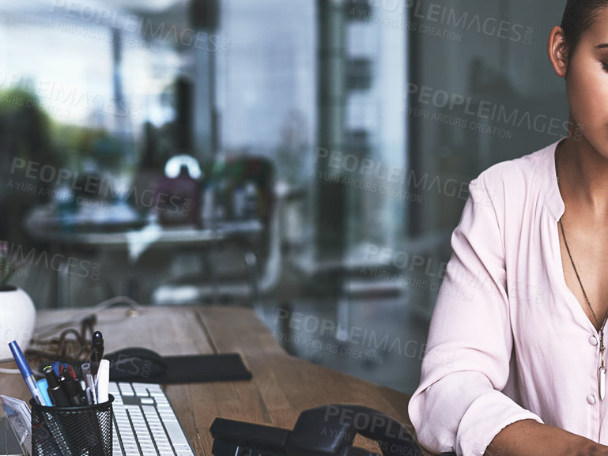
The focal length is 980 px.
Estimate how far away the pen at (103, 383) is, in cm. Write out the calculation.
Opposite edges: (103, 358), (101, 402)
Real size parallel to the image plane ≈ 5.2 cm
Size in pixels = √((103 - 101)² + (402 - 358)²) = 44 px
Depth = focal length · real size / size in pixels = 980 · 5.2 / 44 = 115.8 cm
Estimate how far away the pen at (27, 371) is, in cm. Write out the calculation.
Opposite edges: (13, 341), (48, 406)
Real size parallel to the image plane ≈ 8.7 cm
Size in pixels = √((48 - 13)² + (406 - 341)²) = 74 px
Depth = focal length · real size / size in pixels = 980 · 8.7 / 74 = 115.2 cm
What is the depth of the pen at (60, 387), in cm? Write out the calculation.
Opposite edges: (62, 362), (62, 407)
Real size parallel to the image plane ≈ 5.1 cm
Size in pixels = 407 - 362 = 45 px
Depth = focal length · real size / size in pixels = 980 · 5.1 / 45 = 111.1 cm
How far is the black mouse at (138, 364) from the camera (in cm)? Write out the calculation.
Opposite edges: (102, 359), (163, 361)
Real size parallel to the image plane ≈ 10.7 cm
Size in pixels = √((163 - 102)² + (361 - 359)²) = 61 px
Depth = focal length · real size / size in pixels = 980 · 10.7 / 61 = 171.9 cm
